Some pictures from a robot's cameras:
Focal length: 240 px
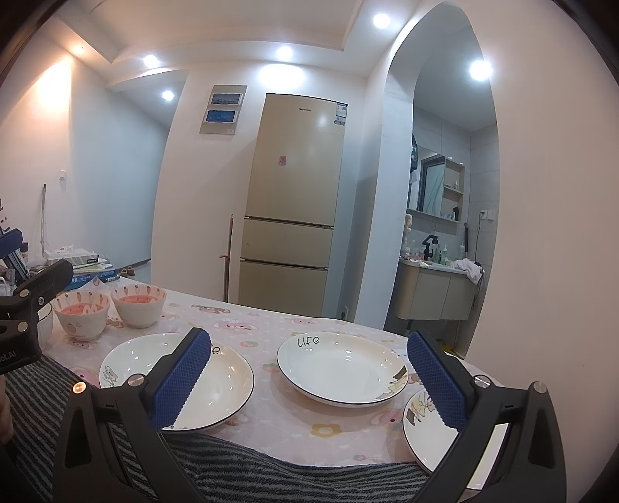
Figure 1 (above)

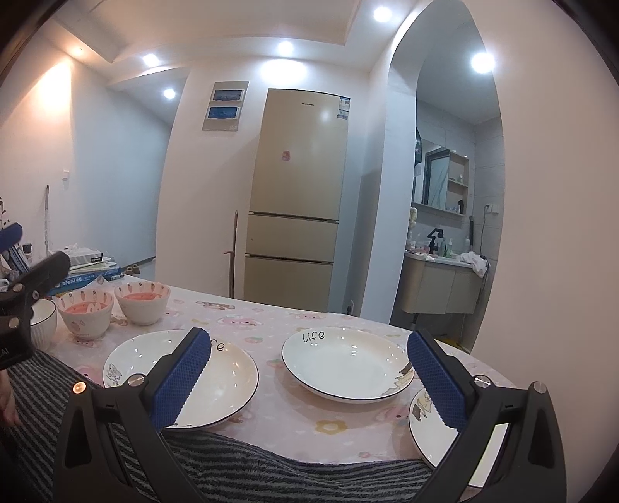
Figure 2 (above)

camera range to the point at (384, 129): 4.5 feet
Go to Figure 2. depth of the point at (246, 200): 5.8 feet
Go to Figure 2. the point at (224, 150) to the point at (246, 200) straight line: 1.6 feet
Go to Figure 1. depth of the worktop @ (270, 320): 1.8 feet
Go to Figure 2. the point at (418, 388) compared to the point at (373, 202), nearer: the point at (418, 388)
